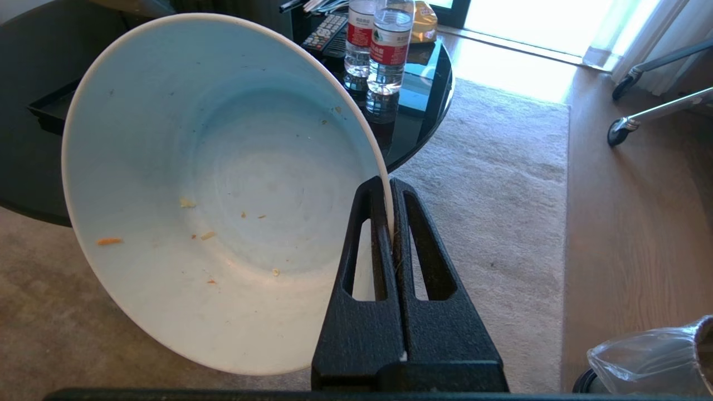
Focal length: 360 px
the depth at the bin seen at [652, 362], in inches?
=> 21.0in or so.
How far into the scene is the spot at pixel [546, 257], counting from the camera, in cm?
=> That's 97.0cm.
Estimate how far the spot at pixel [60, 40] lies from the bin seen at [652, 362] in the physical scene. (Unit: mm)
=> About 1192mm.
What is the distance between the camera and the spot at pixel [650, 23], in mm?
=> It's about 1480mm away.
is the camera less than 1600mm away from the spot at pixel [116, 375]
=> yes
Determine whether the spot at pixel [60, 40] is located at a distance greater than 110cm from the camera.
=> no
